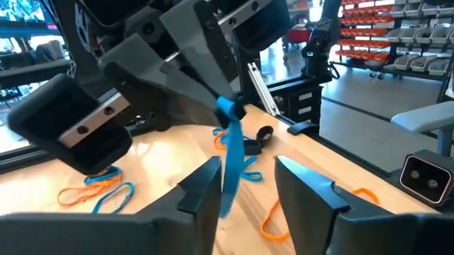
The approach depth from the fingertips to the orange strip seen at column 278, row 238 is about 91 millimetres.
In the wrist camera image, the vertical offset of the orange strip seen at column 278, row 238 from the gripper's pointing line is 135 millimetres down.
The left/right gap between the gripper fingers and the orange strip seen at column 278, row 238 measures 42 millimetres right.
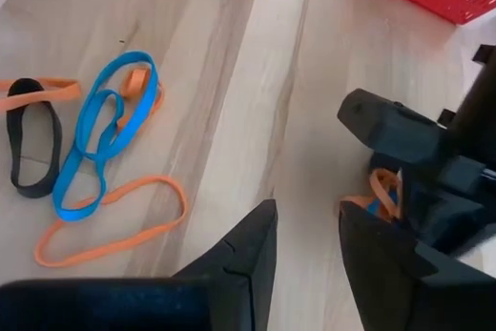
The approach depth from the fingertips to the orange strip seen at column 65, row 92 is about 65 millimetres.
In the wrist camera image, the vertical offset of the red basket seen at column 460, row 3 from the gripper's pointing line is 98 millimetres up.
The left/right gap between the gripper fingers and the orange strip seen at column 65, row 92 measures 121 millimetres left.
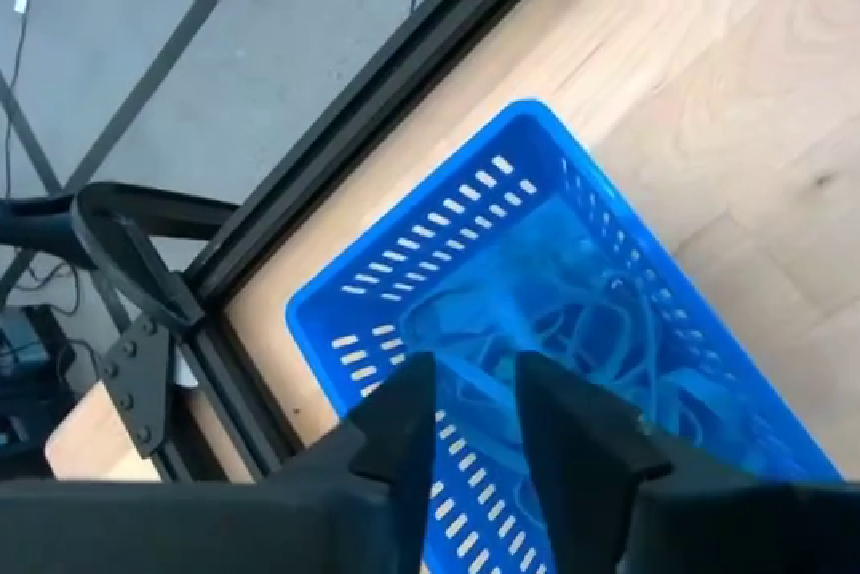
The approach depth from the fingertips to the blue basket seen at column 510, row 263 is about 102 millimetres.
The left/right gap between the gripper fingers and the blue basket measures 22 millimetres right.
